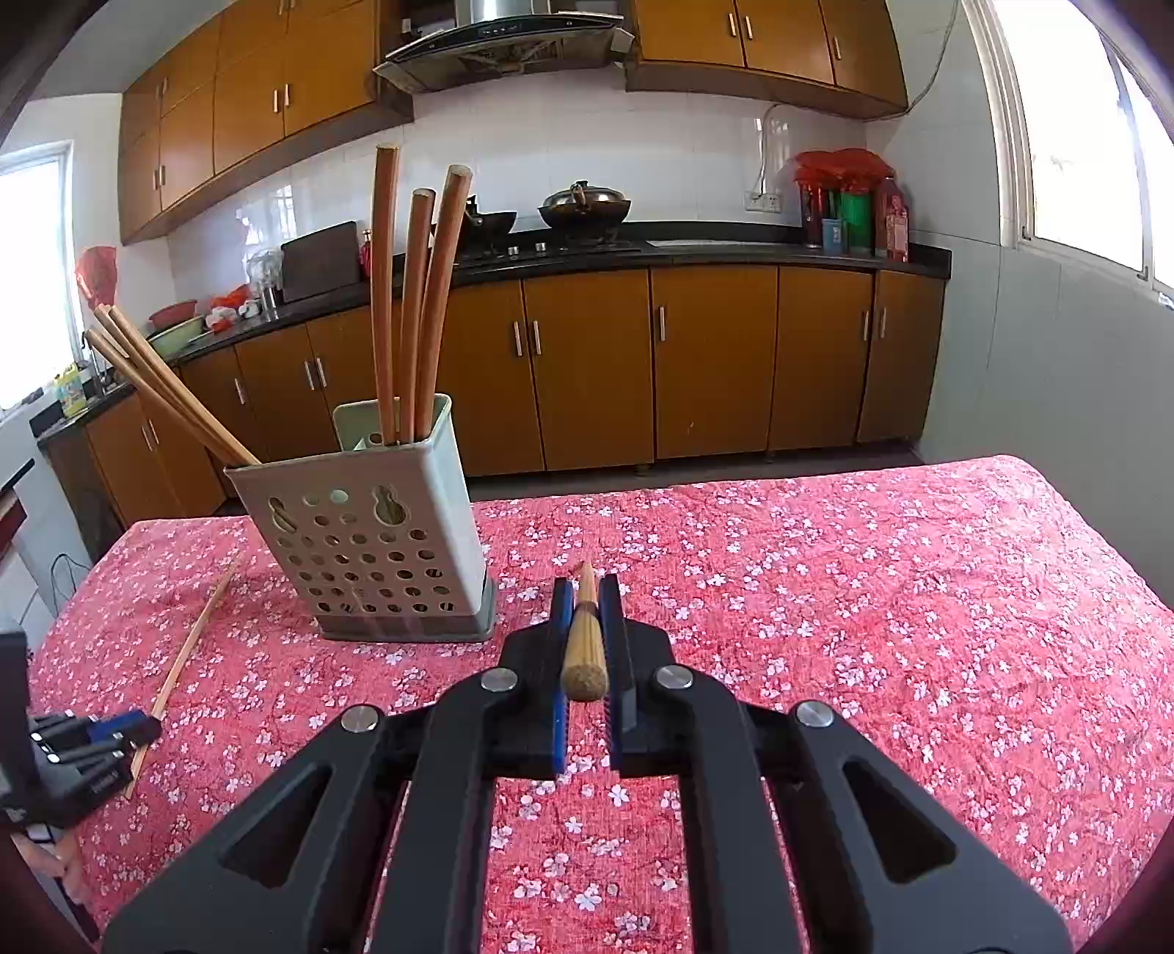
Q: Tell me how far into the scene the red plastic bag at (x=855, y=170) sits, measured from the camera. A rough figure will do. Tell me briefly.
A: 125 cm from the camera.
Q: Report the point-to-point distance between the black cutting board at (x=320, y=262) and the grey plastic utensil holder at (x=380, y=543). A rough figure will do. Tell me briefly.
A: Approximately 197 cm.
